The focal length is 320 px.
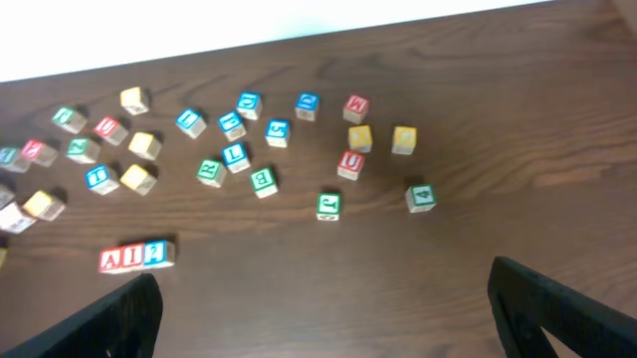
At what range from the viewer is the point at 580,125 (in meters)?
0.496

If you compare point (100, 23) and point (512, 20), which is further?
point (512, 20)

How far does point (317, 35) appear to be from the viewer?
0.599 metres

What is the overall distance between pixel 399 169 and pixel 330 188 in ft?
0.353

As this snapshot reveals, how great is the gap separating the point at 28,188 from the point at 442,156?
657 mm

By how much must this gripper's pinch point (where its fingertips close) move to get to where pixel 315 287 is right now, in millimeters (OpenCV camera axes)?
(0, 113, 337)

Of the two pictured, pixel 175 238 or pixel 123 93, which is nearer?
pixel 175 238

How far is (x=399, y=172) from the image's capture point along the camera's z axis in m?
0.486

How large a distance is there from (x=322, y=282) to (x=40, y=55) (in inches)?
24.59

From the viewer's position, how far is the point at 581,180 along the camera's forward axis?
463 millimetres

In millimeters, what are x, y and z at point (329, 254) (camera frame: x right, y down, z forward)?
(20, 106, 447)

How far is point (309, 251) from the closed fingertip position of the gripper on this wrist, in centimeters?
36.2

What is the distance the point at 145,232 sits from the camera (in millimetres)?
475

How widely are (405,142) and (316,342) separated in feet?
0.979

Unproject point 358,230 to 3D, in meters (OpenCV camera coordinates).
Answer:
(0.061, 0.075, 0.457)

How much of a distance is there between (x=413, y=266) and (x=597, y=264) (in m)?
0.239

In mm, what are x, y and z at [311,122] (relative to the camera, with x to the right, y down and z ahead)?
(-7, -89, 528)

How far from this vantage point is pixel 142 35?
553 mm

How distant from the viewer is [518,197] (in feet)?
1.508

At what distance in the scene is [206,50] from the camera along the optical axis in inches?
23.68

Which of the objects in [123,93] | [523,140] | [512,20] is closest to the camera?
[523,140]

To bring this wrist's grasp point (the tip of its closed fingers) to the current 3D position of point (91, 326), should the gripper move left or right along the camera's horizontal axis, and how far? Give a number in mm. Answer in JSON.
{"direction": "left", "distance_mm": 47}

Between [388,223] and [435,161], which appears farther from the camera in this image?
[435,161]

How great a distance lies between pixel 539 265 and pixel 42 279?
2.260 feet

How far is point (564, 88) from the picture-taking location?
1.718 ft

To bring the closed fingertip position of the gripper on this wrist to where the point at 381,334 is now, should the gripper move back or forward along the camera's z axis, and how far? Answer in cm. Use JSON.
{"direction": "forward", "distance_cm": 31.0}

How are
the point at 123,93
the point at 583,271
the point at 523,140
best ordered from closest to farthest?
the point at 583,271, the point at 523,140, the point at 123,93
